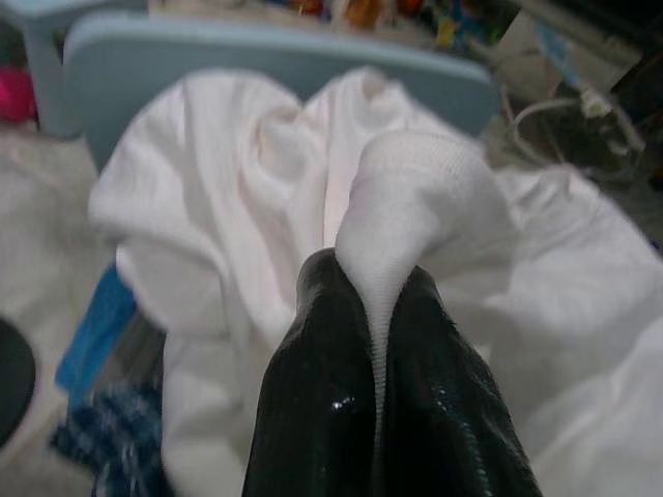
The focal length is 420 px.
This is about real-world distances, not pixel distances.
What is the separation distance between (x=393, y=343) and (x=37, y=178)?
1066mm

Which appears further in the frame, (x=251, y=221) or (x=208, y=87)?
(x=208, y=87)

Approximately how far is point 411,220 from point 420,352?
0.079 feet

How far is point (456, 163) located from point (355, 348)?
0.145ft

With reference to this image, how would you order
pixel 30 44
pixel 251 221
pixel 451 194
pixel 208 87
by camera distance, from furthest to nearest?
pixel 30 44, pixel 208 87, pixel 251 221, pixel 451 194

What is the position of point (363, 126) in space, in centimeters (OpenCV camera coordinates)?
(1.2, -5.2, 17.9)

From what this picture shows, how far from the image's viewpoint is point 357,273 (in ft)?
0.229

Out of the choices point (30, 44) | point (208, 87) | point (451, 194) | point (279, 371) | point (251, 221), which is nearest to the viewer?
point (279, 371)

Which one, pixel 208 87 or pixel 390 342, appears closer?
pixel 390 342

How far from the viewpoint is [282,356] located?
0.062 meters

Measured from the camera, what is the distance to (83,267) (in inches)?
33.29

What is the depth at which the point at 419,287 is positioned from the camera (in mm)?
70

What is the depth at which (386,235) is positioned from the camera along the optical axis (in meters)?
0.072

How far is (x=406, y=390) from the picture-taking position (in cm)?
6.0

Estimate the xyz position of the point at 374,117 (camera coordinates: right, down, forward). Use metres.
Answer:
(0.017, -0.056, 0.181)

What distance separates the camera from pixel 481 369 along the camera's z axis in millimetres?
63

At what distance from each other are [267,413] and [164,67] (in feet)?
0.855

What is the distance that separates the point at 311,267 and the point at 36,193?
102.5cm

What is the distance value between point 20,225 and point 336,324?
3.301ft

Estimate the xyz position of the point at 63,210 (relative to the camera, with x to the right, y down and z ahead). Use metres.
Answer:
(-0.569, -0.080, 0.883)

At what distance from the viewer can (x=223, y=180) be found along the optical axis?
18.6 centimetres

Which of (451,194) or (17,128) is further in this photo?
(17,128)

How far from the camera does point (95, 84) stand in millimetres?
253
